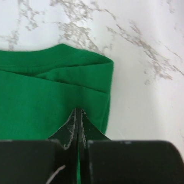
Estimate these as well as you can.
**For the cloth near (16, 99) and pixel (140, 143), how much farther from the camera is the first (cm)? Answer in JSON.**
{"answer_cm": 11.3}

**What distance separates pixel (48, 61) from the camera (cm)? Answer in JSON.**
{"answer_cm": 15.7}

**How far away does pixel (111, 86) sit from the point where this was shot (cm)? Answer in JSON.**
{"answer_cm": 16.8}

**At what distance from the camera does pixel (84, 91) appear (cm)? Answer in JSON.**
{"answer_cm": 15.7}

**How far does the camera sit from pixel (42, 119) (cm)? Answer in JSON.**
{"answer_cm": 15.1}

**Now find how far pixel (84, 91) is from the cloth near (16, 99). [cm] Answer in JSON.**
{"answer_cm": 7.1}

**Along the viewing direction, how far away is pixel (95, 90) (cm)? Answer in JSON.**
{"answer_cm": 15.9}

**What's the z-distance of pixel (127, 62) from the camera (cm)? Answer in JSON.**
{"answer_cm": 17.2}

